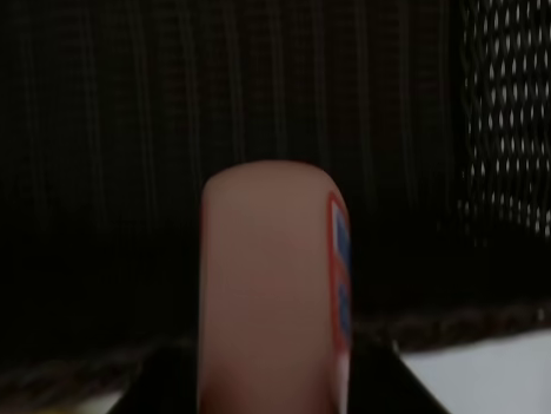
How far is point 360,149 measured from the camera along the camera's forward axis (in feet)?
1.22

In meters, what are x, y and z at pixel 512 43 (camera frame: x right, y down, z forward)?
(0.121, -0.084, 0.370)

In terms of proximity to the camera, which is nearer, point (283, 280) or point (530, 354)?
point (283, 280)

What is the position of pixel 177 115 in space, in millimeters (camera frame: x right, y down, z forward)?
(-48, -45, 346)

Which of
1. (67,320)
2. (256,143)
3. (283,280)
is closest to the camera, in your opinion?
(283,280)

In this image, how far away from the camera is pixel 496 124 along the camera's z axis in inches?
15.03

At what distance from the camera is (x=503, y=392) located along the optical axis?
41.0 cm

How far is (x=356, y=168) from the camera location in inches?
14.70

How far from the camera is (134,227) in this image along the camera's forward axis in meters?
0.34

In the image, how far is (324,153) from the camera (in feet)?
1.21

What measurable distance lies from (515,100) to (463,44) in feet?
0.13

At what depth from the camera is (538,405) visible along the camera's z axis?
41.7 cm

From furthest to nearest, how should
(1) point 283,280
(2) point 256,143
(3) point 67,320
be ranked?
1. (2) point 256,143
2. (3) point 67,320
3. (1) point 283,280

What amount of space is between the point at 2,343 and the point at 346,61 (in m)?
0.21

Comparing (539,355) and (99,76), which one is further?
(539,355)

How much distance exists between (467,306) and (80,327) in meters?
0.15

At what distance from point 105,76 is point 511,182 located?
0.21 meters

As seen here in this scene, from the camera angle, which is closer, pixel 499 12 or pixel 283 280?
pixel 283 280

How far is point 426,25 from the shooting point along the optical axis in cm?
37.4

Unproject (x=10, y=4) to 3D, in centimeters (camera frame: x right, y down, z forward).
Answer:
(-12.0, -9.2, 32.1)

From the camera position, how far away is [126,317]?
0.927 feet

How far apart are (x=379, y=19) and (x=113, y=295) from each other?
19.2 centimetres

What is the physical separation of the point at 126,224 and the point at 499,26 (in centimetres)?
21.6
